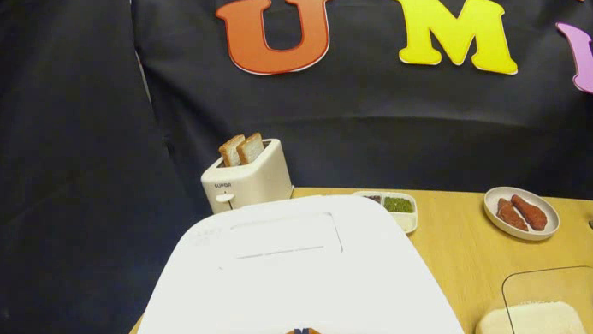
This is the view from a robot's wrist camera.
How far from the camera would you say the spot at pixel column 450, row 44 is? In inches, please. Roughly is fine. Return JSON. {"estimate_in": 22}
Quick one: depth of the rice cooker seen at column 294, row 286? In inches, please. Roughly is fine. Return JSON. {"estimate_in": 7}
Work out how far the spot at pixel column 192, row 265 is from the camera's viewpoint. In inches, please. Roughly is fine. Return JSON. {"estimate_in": 9}
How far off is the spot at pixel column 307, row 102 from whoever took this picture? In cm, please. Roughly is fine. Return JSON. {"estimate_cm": 70}
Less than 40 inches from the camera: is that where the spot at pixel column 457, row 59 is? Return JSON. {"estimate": true}
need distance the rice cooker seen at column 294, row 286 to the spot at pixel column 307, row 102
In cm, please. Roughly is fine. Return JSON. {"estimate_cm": 60}
